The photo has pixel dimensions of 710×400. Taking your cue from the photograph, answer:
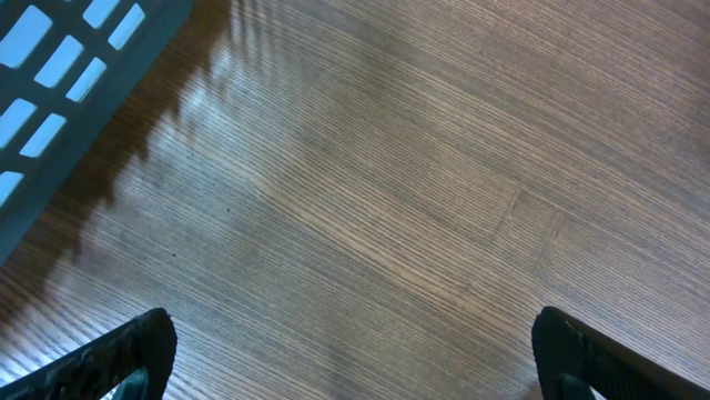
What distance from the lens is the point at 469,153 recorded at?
0.843 feet

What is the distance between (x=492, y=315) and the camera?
0.243 metres

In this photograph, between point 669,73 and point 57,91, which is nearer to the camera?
point 57,91

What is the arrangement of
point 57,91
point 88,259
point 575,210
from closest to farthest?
1. point 57,91
2. point 88,259
3. point 575,210

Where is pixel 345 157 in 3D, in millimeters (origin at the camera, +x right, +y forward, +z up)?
(-7, 251, 30)

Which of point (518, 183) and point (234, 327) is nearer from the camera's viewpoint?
point (234, 327)

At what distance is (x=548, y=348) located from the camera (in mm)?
89

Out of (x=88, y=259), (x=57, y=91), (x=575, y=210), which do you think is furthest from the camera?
(x=575, y=210)

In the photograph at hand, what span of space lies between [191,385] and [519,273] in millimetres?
228

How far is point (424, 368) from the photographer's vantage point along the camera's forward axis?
0.236m

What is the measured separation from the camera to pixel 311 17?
264mm

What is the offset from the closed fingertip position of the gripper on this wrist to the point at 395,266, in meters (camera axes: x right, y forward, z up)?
(0.027, 0.148, -0.010)

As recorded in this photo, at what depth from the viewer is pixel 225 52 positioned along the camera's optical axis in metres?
0.256

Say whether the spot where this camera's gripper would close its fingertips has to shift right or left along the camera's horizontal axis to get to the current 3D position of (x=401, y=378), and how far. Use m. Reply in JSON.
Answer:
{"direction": "right", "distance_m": 0.030}

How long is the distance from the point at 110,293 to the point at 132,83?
140 millimetres

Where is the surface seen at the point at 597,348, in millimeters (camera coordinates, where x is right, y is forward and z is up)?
(49, 72, -30)

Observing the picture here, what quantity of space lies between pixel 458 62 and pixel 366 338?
20.6 centimetres

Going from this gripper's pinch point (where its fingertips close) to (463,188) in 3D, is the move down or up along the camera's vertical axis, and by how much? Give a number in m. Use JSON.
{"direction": "up", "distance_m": 0.042}

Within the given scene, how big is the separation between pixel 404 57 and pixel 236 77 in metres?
0.122

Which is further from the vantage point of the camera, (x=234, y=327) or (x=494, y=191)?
(x=494, y=191)

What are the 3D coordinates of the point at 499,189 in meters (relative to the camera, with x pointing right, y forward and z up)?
(0.102, 0.255, 0.008)

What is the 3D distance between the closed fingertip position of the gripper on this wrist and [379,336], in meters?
0.153

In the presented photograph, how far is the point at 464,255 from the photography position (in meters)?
0.247

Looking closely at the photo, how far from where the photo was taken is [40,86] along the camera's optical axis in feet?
0.550

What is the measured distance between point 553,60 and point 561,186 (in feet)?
0.317

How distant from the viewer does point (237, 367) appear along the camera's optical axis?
229 millimetres

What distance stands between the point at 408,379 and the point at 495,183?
145 millimetres
